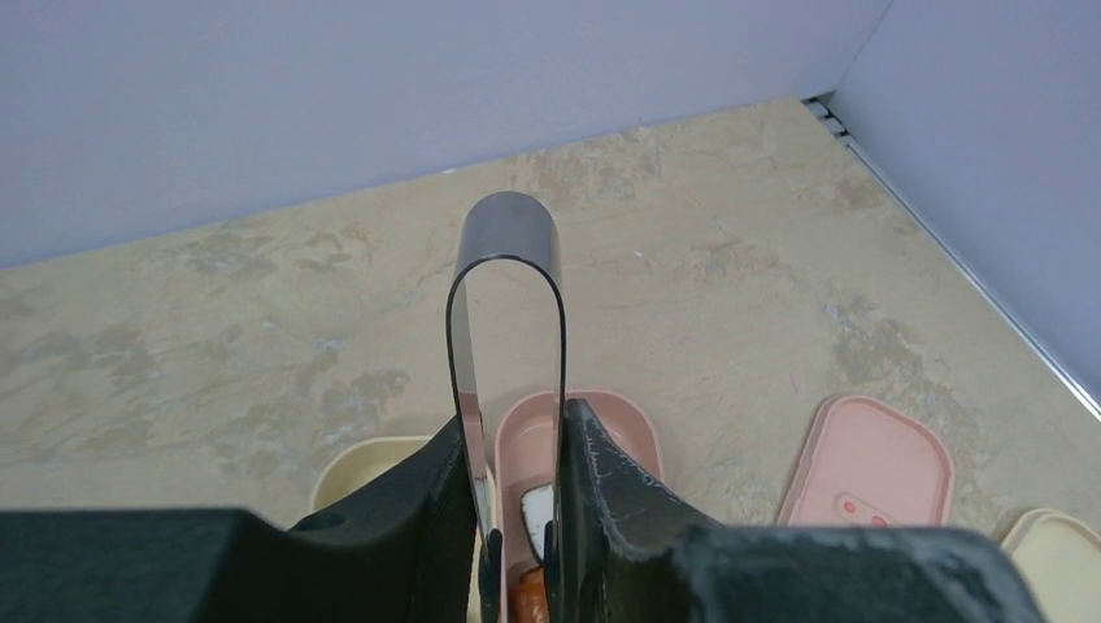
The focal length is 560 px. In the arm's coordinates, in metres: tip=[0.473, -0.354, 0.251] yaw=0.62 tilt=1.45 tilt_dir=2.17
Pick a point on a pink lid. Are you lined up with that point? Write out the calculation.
Pink lid: at (866, 461)
Going straight down, the gripper lands at: (529, 407)
Gap right in the picture: about 0.257 m
Gap up in the picture: about 0.074 m (measured in the arm's xy plane; from this camera angle, the point appears below the landing spot)
Picture right, in the arm's axes = (cos(yaw), sin(yaw)) = (cos(0.62), sin(0.62)) = (0.814, 0.581)
Picture up, in the arm's axes = (-sin(yaw), cos(yaw)) = (-0.581, 0.814)
Move = gap right * picture right + gap up * picture up = 0.257 * (0.814, 0.581) + 0.074 * (-0.581, 0.814) = (0.166, 0.210) m
Target = tip + move = (0.473, -0.354) + (0.166, 0.210) = (0.639, -0.144) m
Distance to move = sqrt(0.166^2 + 0.210^2) = 0.268 m
Lined up (within 0.02 m)? 0.268 >= 0.02, so no
